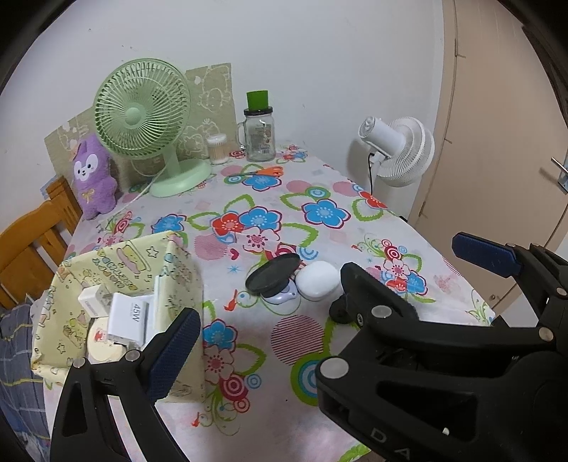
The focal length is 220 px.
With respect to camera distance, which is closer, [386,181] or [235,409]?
[235,409]

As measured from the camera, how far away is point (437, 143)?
0.877 meters

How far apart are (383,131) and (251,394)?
761mm

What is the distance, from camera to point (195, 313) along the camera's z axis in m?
0.106

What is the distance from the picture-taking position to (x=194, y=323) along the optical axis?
0.336 ft

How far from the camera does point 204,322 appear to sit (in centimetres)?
23.4

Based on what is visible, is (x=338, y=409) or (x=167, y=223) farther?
(x=167, y=223)

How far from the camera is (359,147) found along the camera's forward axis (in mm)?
810

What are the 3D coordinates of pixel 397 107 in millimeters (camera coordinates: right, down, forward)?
(493, -625, 726)

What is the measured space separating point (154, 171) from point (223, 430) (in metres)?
0.639

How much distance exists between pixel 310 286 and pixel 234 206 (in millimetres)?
229

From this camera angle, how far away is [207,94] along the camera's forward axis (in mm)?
461

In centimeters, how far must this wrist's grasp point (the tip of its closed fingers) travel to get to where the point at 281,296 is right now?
11.9

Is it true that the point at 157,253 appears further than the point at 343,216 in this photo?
No

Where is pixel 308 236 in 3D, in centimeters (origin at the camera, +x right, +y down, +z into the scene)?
(3.4, -1.8, 32.9)

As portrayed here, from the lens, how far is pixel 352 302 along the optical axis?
0.085m

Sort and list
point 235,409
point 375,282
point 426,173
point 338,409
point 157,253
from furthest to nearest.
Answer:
point 426,173
point 157,253
point 235,409
point 375,282
point 338,409

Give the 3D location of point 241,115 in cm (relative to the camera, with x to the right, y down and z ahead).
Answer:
(-13.2, -39.0, 54.9)

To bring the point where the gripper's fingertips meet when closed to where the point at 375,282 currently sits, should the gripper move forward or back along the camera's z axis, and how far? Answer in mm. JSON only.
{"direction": "back", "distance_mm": 44}

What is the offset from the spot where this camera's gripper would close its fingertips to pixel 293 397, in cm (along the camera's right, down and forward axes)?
(0.7, 10.9, 4.5)

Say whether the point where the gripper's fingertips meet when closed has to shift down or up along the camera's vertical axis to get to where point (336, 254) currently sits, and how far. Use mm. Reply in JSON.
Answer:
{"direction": "up", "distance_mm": 25}

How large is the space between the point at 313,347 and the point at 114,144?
48.6cm

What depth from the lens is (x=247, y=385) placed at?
0.184 meters

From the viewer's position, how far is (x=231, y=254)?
306mm

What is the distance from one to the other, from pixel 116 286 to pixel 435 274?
1.458 feet

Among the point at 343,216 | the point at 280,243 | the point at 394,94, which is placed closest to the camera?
the point at 280,243

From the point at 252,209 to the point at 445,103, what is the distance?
3.793 ft
